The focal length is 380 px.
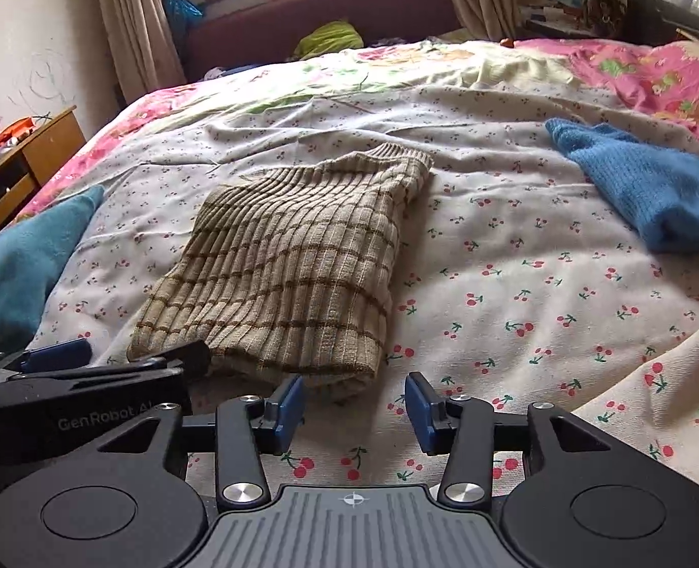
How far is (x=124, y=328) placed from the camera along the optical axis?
0.995 feet

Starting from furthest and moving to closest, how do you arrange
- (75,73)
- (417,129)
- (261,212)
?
(75,73) > (417,129) > (261,212)

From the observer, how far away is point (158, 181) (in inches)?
20.32

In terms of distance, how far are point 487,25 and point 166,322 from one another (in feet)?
6.437

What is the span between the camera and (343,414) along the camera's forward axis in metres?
0.199

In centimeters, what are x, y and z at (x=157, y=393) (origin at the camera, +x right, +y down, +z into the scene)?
(-7.3, 4.1, 12.6)

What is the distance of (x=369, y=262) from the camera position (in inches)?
9.21

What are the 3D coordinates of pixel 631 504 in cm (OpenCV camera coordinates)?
(4.8, 3.7, 4.3)

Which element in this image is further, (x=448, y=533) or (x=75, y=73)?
(x=75, y=73)

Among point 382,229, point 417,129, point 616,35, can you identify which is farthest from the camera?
point 616,35

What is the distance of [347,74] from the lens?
2.594 feet

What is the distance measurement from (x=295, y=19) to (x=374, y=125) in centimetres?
183.7

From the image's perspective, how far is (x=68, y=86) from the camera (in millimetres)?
1566

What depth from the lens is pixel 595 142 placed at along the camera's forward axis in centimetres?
33.1

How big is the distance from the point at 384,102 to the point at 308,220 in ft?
1.412

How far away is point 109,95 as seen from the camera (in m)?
1.908

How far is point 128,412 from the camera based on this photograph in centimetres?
11.4

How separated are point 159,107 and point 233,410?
1325 mm

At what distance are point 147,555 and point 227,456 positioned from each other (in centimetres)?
3.0

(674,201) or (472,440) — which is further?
(674,201)

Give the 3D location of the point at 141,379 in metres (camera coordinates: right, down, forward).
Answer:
(-0.077, 0.035, 0.123)

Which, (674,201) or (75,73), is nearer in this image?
(674,201)

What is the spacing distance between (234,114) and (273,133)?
193mm
